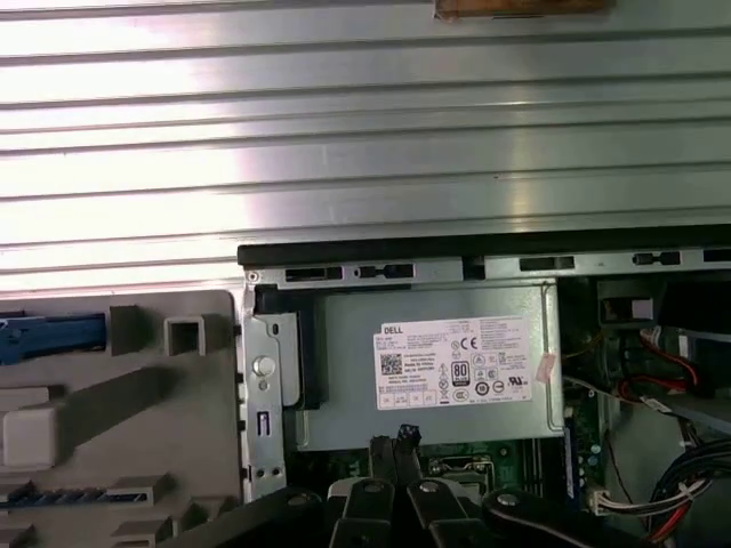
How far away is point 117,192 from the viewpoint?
0.376 metres

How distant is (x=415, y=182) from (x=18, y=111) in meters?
0.339

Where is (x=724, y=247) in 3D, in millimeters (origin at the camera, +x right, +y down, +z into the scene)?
(176, -16, 218)

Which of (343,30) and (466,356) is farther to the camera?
(343,30)

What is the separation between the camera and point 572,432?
345 mm

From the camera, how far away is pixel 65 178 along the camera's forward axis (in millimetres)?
376

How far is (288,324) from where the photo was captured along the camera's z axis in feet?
0.688

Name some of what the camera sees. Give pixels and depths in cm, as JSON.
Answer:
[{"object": "fixture", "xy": [114, 424], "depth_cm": 30.3}, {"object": "grey box", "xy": [435, 365], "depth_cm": 22.3}, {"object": "disk", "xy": [51, 333], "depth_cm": 27.7}]

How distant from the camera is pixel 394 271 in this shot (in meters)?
0.214

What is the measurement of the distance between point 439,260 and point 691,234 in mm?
123

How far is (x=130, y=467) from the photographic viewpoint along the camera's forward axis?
1.191ft

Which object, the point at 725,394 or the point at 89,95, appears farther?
the point at 89,95

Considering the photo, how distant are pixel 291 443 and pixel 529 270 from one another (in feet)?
0.463

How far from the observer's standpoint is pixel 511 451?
363 millimetres

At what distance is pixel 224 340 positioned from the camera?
36.9 centimetres

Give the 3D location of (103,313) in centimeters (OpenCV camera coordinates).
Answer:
(-19.4, 2.5, 33.2)

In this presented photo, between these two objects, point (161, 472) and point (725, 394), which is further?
point (161, 472)

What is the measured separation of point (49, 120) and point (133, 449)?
0.283 meters
